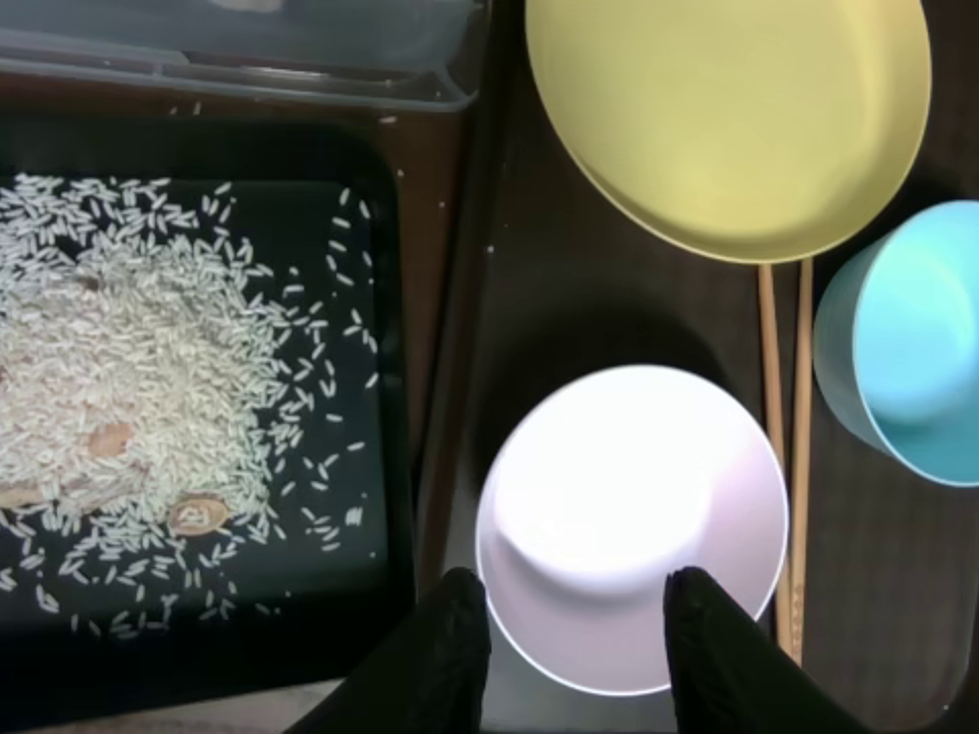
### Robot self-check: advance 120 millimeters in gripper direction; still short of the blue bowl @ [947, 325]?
Yes

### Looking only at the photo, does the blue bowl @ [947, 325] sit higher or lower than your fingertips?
Higher

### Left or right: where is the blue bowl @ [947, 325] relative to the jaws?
Right

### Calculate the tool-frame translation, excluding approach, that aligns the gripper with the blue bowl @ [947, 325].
Right by 185 millimeters / down by 51 millimeters

